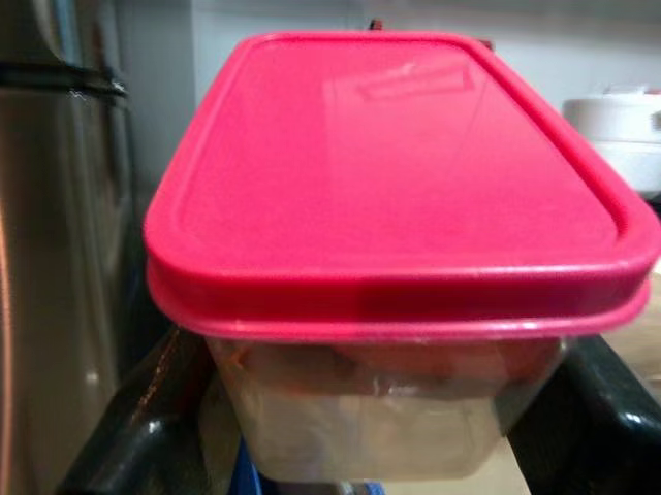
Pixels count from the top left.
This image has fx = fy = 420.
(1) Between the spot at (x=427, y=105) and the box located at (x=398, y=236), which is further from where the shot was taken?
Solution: That would be the spot at (x=427, y=105).
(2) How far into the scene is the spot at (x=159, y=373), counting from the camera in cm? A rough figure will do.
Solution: Roughly 6 centimetres from the viewpoint.
